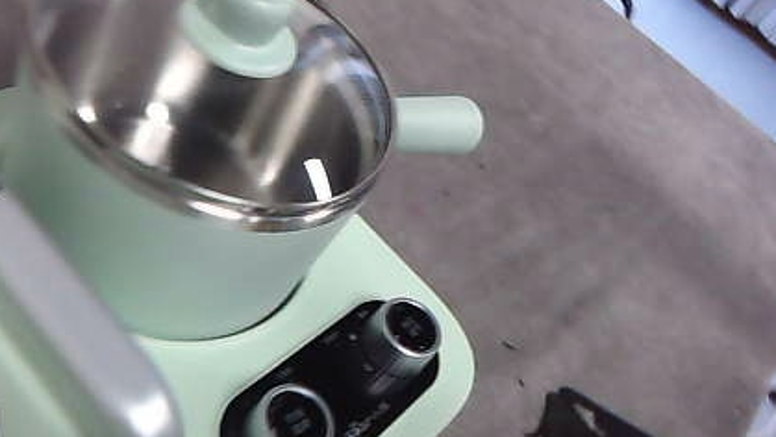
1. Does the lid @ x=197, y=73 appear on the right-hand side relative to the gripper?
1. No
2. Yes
1
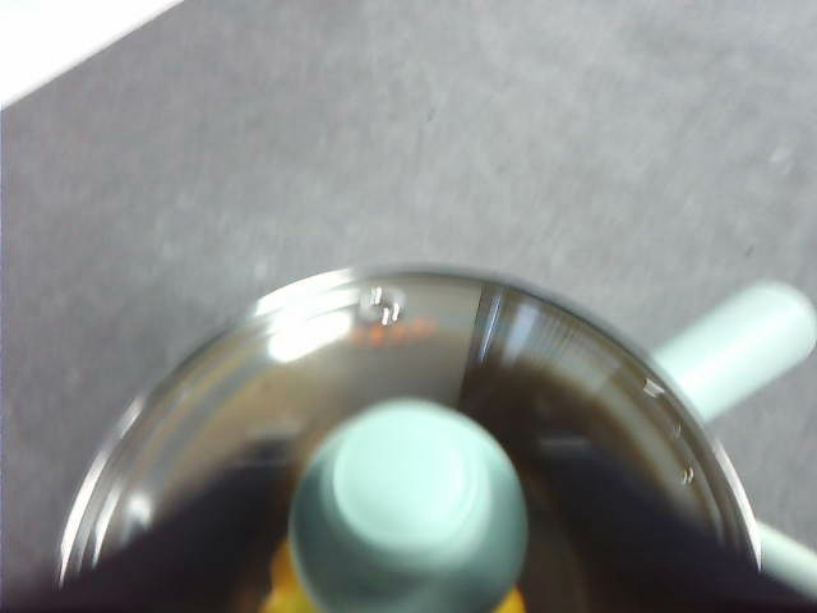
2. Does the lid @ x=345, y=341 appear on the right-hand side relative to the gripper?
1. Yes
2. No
2
